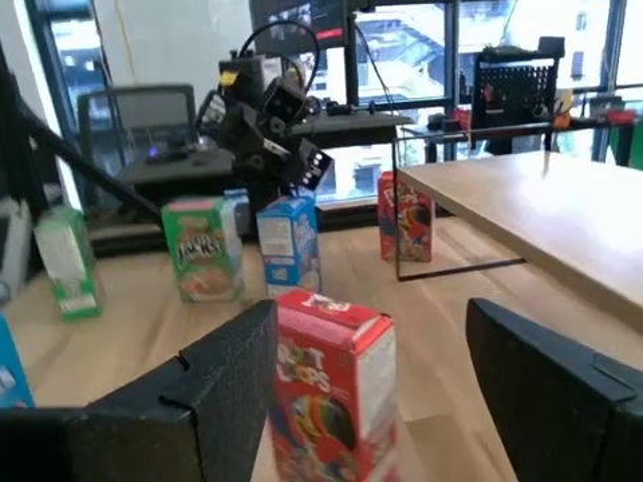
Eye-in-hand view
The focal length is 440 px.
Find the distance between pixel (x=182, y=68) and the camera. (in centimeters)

around 308.8 centimeters

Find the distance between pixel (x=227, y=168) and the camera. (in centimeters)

around 110.3 centimeters

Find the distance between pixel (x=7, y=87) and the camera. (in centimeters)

around 63.4 centimeters

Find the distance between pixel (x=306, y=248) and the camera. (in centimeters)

around 48.9 centimeters

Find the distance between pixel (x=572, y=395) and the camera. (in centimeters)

around 6.3 centimeters

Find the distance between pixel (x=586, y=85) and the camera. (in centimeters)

around 368.4 centimeters

